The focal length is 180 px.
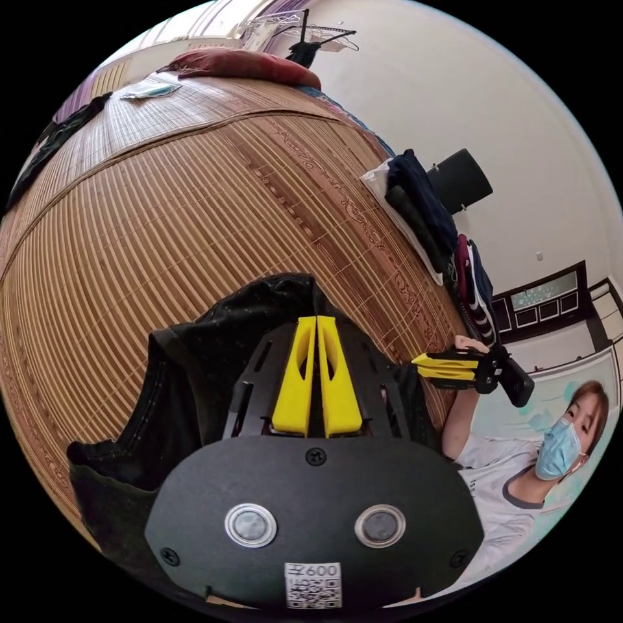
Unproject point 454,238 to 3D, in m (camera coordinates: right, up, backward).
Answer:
(0.337, 0.186, -0.338)

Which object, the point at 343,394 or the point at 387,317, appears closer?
the point at 343,394

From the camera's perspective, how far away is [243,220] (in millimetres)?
207

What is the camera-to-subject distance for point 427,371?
30.0 centimetres

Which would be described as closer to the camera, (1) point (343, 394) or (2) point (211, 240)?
(1) point (343, 394)

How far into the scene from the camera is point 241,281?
19.7 centimetres

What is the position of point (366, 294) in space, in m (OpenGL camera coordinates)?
(0.085, 0.036, -0.289)

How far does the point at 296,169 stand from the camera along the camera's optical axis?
249 millimetres

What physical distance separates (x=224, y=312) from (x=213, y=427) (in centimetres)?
11.5

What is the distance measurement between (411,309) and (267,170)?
1.154ft

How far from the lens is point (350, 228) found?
281 millimetres

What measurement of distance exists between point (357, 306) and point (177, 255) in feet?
0.838

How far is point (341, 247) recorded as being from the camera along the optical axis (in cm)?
27.5

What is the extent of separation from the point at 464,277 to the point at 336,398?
60.4 cm

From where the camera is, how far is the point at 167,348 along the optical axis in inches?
4.89

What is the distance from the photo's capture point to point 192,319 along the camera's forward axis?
162mm

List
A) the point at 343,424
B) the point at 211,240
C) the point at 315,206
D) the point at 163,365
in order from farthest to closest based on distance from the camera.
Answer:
the point at 315,206
the point at 211,240
the point at 163,365
the point at 343,424

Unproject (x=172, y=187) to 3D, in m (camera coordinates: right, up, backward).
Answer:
(-0.183, 0.166, -0.157)

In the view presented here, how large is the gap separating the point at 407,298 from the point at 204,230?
346 mm

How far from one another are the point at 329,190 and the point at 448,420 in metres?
0.657

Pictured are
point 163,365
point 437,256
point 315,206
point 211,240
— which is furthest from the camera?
point 437,256

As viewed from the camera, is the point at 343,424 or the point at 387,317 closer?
the point at 343,424

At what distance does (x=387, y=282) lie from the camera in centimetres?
30.2
